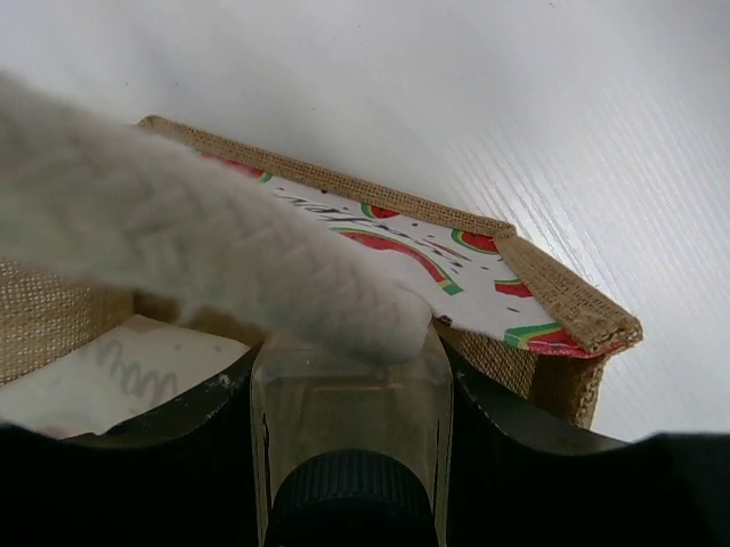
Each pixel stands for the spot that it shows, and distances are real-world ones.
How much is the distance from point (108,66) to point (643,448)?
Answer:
Close to 31.5 cm.
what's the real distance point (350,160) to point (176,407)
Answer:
That's roughly 19.3 cm.
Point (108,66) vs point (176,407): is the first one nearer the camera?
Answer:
no
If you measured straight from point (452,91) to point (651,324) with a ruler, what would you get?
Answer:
The distance is about 17.0 cm.
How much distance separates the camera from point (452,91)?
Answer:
About 24.1 cm.
